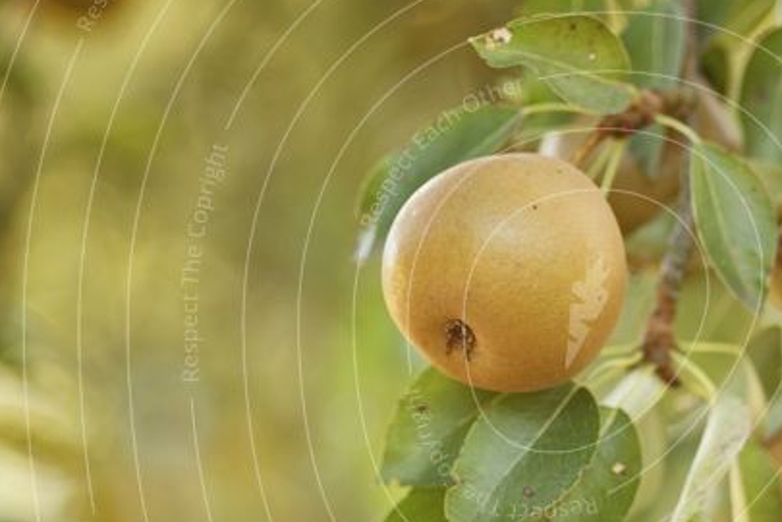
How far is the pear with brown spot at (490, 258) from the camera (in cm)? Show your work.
Endpoints: (381, 272), (628, 272)
Real size: about 4.8 cm
Apparent size = 628 - 381 = 247 px
Focal length: about 4750 px
Depth = focal length * real size / apparent size = 4750 * 4.8 / 247 = 92.3 cm
